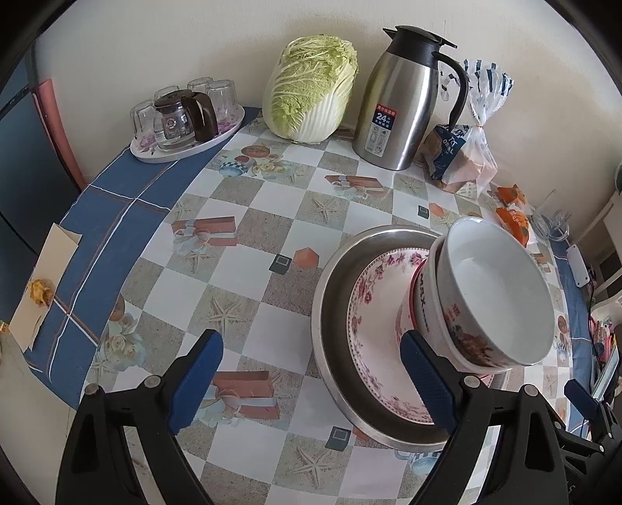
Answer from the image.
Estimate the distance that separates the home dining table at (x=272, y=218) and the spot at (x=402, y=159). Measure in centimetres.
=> 26.2 centimetres
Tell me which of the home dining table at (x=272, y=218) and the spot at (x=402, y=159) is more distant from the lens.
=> The spot at (x=402, y=159)
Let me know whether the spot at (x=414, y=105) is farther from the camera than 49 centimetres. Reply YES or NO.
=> NO
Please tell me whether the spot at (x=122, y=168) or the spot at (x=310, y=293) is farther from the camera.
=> The spot at (x=122, y=168)
